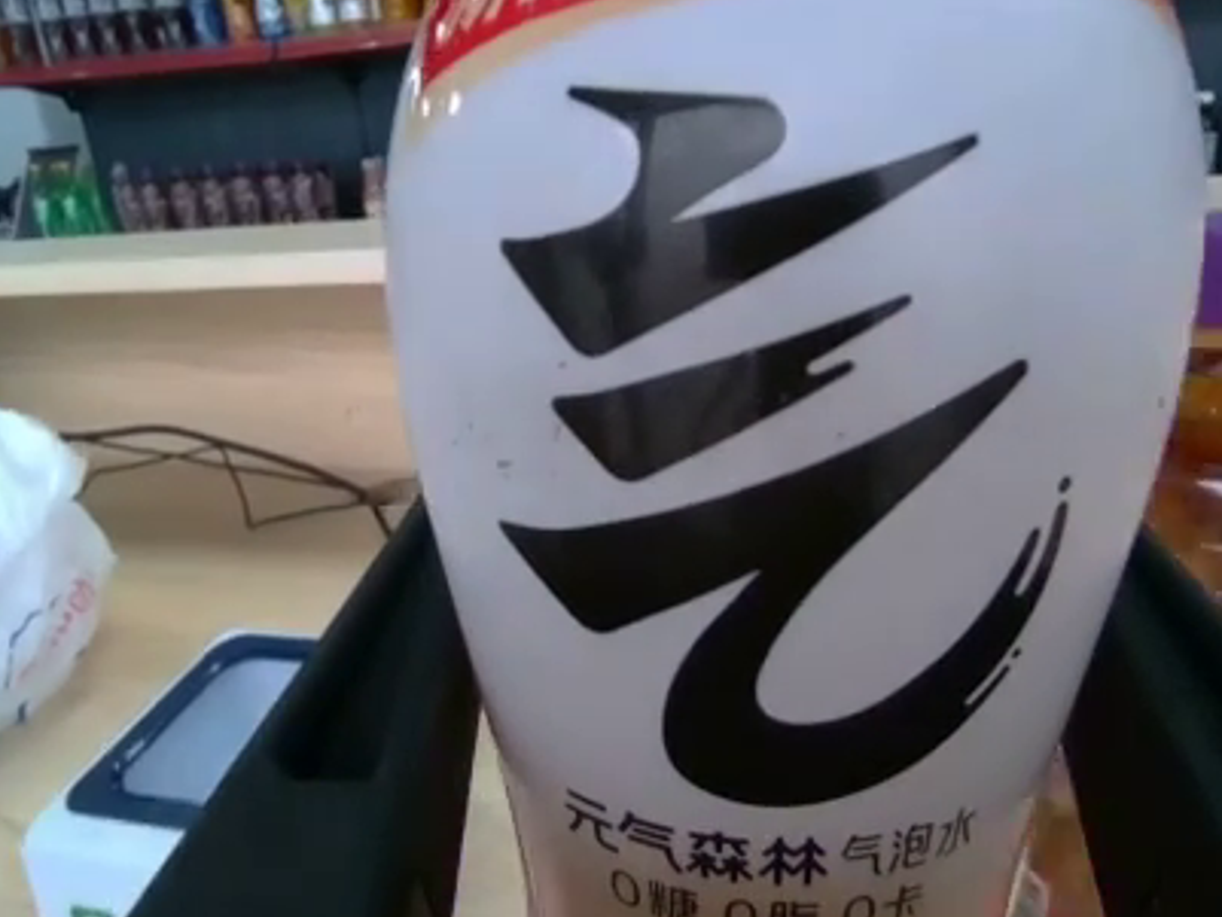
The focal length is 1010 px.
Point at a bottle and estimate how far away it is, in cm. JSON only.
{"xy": [784, 577], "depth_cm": 7.3}
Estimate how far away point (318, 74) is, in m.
2.16
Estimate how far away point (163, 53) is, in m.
2.08
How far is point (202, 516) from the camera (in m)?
0.68
